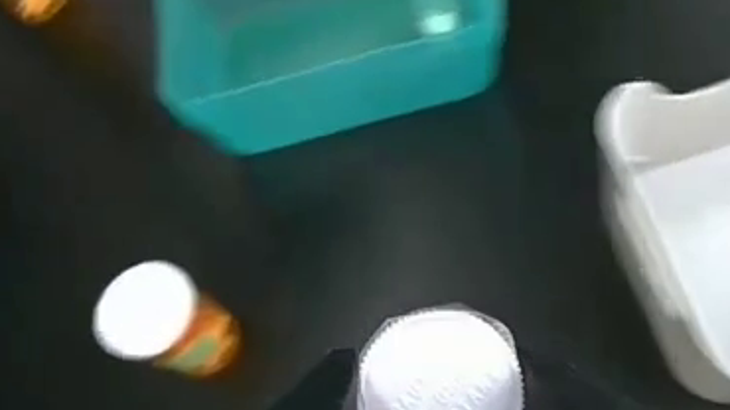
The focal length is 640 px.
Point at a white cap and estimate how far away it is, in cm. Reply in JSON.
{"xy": [146, 304], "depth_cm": 30.0}
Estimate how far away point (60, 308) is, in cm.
38.7
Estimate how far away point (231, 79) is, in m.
0.417
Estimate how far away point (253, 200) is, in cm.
38.4
